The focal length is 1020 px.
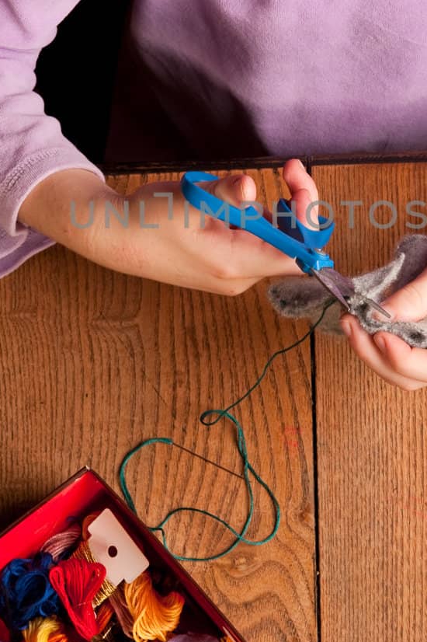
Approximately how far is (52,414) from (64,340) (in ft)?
0.18

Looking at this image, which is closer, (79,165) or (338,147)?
(79,165)

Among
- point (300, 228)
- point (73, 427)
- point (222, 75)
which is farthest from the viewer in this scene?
point (222, 75)

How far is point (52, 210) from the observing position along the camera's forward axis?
749 millimetres

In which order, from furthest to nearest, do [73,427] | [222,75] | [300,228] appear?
[222,75] → [73,427] → [300,228]

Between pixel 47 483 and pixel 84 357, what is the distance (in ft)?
0.30

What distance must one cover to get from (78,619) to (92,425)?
0.44 feet

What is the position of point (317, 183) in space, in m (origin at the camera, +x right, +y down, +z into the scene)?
(0.08, -0.10, 0.76)

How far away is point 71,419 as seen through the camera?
76 cm

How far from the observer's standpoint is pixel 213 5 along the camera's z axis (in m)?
0.85

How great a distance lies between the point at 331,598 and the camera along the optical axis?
708 millimetres

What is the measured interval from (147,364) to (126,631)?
181 mm

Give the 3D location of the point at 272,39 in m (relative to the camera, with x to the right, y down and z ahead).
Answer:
(0.05, -0.24, 0.85)

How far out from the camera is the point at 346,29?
0.85m

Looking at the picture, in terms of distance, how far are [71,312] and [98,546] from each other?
174 mm

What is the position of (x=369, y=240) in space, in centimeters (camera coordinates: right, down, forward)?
(11, -6, 75)

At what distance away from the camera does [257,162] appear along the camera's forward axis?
767mm

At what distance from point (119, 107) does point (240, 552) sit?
0.54m

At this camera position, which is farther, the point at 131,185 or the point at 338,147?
the point at 338,147

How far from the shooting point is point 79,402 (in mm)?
760

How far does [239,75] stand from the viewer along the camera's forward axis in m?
0.90

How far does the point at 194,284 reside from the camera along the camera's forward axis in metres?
0.73
